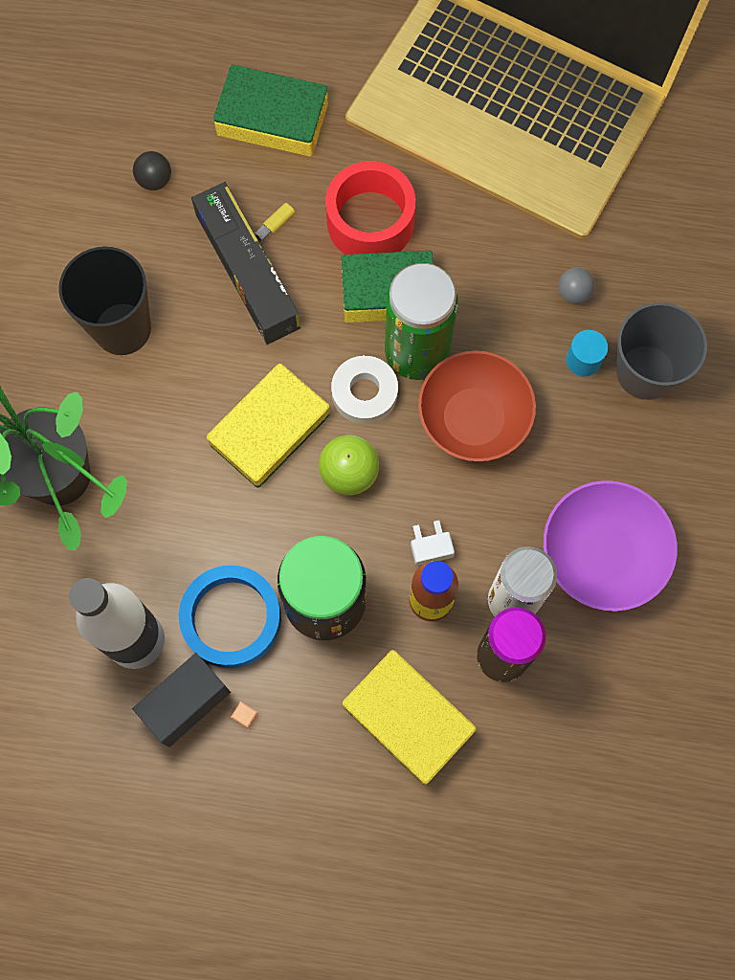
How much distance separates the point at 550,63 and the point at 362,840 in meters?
0.898

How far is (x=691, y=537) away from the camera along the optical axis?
1.305 metres

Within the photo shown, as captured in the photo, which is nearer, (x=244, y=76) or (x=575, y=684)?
(x=575, y=684)

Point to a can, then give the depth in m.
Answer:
(511, 644), 1.139 m

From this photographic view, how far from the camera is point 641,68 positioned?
1425 mm

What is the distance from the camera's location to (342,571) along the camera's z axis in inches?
46.11

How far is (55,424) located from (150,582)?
0.189 m

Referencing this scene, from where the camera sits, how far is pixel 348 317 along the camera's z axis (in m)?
1.357

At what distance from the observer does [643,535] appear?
129.7cm

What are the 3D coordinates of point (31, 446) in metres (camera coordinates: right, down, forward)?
(-0.328, -0.043, 1.215)

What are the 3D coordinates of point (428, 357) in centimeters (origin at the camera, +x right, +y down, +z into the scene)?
(6.3, -13.7, 128.9)

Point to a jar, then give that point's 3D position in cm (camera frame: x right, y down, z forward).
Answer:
[322, 588], at (-4.2, 9.2, 116.7)

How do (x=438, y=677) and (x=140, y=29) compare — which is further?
(x=140, y=29)

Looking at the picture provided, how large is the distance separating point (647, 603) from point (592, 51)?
644 mm

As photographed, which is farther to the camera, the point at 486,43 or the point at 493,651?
the point at 486,43

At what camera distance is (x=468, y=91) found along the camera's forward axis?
4.719ft

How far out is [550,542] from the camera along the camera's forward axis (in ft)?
4.196

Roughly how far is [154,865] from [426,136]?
0.844 meters

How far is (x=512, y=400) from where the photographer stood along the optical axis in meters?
1.333
